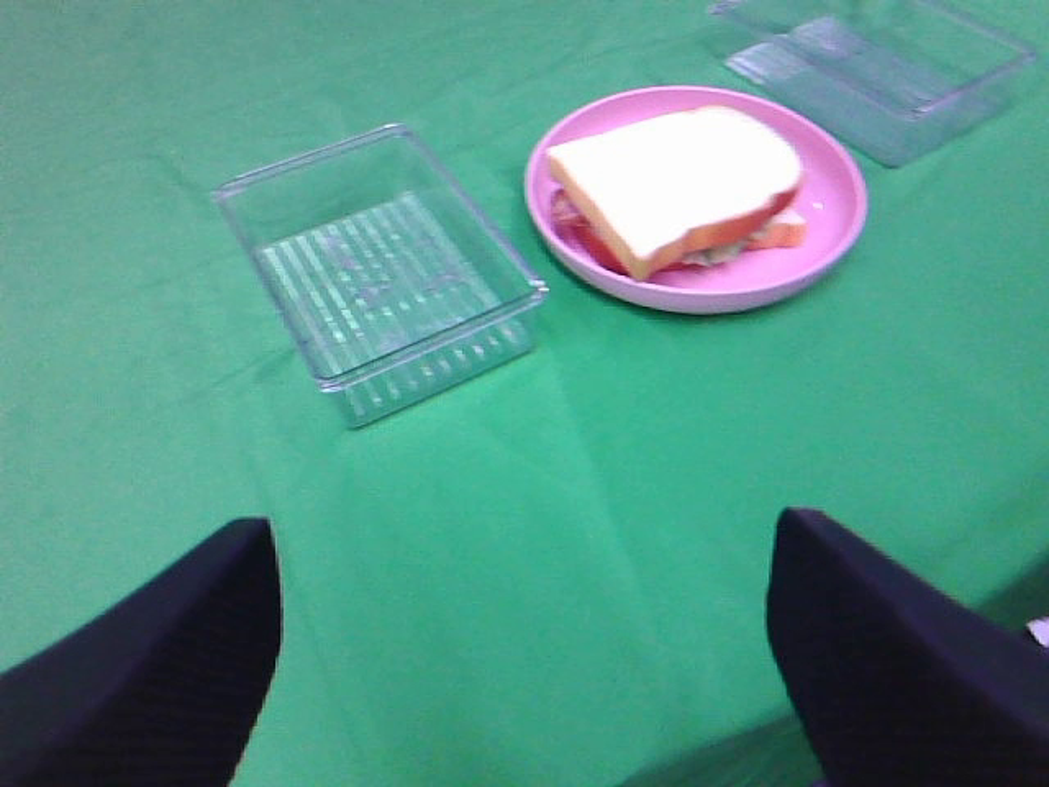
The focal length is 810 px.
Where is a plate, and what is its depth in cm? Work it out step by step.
Position in the image: (762, 277)
Endpoints: (526, 199), (866, 199)
Size in the image = 866 - 526 = 340 px
Actual size: about 20.8 cm
Distance from the camera = focal length * actual size / size in the image = 810 * 20.8 / 340 = 49.6 cm
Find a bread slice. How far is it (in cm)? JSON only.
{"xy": [667, 187], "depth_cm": 48.8}
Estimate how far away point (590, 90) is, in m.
0.646
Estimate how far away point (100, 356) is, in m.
0.483
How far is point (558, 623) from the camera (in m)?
0.366
